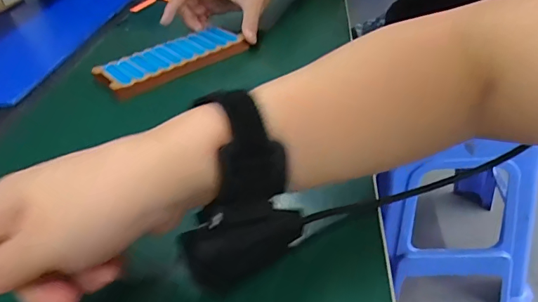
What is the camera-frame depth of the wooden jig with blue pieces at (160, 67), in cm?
51.0
